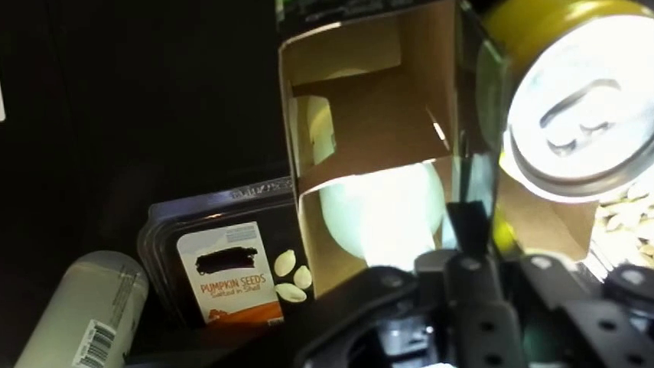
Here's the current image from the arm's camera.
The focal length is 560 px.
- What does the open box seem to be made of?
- It seems to be made of cardboard.
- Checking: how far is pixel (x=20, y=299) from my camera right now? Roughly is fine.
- Estimated at 370 mm.
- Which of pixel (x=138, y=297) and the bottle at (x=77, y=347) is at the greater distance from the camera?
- Pixel (x=138, y=297) is more distant.
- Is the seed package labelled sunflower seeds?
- No, its label says pumpkin seeds.
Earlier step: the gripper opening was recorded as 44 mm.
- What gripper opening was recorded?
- 44 mm
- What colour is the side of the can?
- The side of the can is yellow.
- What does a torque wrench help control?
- How tightly a fastener is turned
